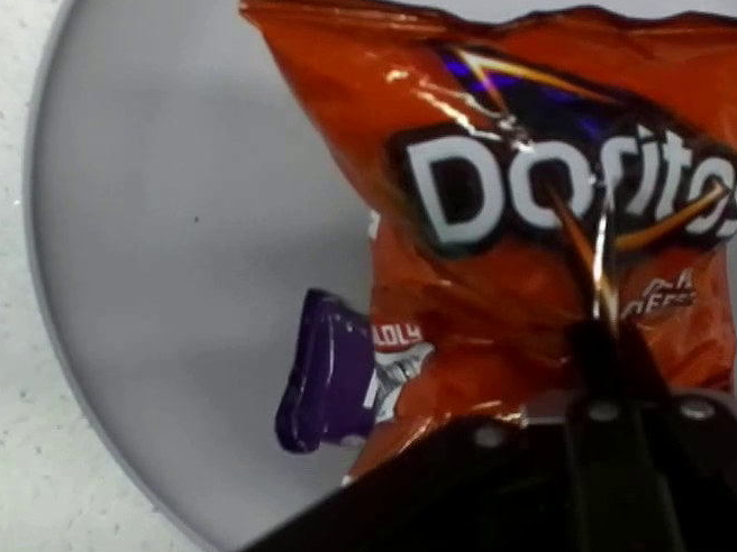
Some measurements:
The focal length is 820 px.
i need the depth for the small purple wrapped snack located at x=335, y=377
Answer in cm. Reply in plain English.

The small purple wrapped snack located at x=335, y=377 is at a depth of 23.9 centimeters.

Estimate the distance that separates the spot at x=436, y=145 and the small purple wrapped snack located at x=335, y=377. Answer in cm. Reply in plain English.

Straight-line distance, the spot at x=436, y=145 to the small purple wrapped snack located at x=335, y=377: 11.8 centimeters.

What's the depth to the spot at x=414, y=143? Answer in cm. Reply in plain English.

From the look of it, the spot at x=414, y=143 is 13.6 centimeters from the camera.

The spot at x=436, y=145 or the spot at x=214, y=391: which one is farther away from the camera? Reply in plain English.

When the spot at x=436, y=145 and the spot at x=214, y=391 are compared by camera distance, the farther is the spot at x=214, y=391.

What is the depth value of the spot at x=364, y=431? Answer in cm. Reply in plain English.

Along the camera's viewing axis, the spot at x=364, y=431 is 23.8 centimeters out.

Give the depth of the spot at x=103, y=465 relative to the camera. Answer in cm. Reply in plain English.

The z-distance from the camera to the spot at x=103, y=465 is 29.9 centimeters.

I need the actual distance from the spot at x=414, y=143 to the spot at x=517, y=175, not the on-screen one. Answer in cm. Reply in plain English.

The 3D distance between the spot at x=414, y=143 and the spot at x=517, y=175 comes to 1.8 centimeters.

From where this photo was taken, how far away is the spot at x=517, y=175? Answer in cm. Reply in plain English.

Along the camera's viewing axis, the spot at x=517, y=175 is 13.6 centimeters out.

